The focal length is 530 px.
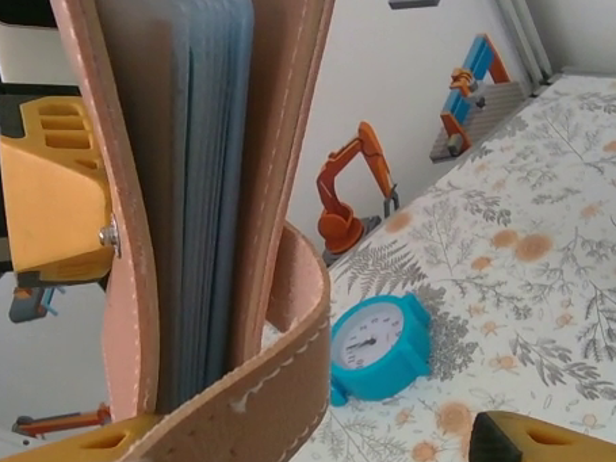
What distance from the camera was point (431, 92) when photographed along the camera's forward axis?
2.651 feet

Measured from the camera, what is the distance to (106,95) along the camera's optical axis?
0.230ft

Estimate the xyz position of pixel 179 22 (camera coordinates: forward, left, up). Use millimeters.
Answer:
(69, 16, 26)

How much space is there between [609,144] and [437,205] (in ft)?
0.702

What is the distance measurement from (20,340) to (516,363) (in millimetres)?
618

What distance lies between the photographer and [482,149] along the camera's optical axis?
748 mm

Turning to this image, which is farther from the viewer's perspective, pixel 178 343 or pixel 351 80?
pixel 351 80

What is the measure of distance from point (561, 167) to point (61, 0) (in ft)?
2.107

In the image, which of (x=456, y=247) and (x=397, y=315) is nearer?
(x=397, y=315)

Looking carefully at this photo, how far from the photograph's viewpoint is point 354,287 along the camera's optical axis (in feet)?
2.230

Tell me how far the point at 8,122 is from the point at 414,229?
23.47 inches

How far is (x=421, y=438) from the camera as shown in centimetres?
45.6

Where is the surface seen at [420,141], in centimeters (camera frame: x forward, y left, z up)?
(82.7, -17.4, 13.8)

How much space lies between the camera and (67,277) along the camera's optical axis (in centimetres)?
14.3

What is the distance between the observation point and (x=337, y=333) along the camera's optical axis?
1.880ft

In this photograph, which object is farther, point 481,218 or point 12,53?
point 481,218

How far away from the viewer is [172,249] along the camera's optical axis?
0.267 feet
